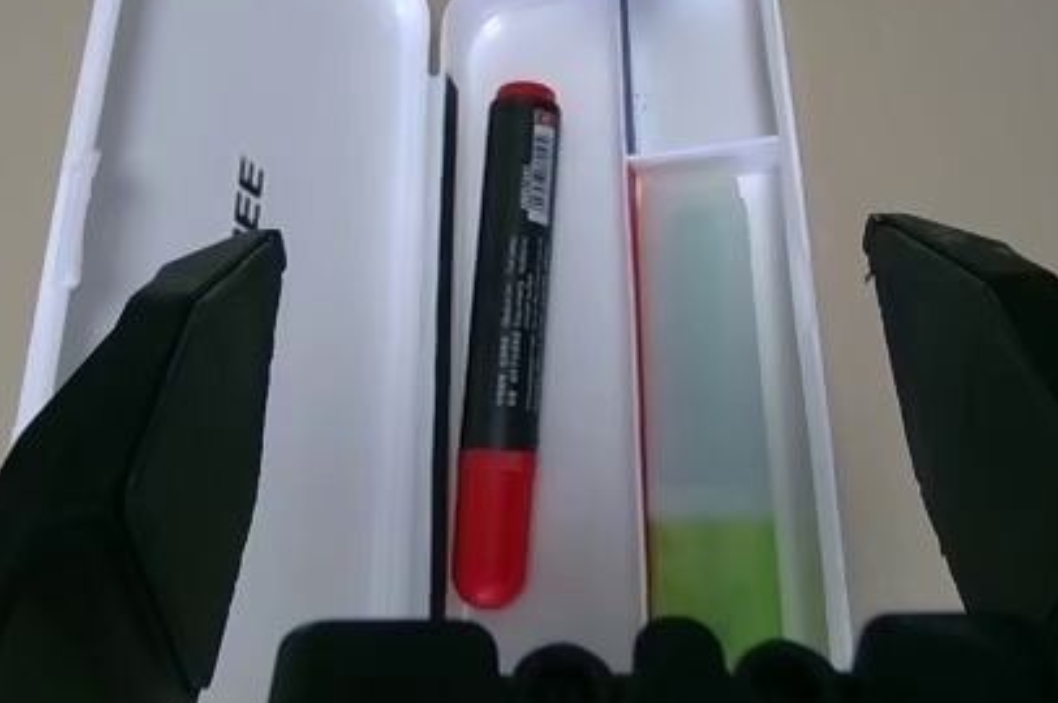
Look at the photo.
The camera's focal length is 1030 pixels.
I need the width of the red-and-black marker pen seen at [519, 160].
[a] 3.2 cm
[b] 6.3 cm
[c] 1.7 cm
c
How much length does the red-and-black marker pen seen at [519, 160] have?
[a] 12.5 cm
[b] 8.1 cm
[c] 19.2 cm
a
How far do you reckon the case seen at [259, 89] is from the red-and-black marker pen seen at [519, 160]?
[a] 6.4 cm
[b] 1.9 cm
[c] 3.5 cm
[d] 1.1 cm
a
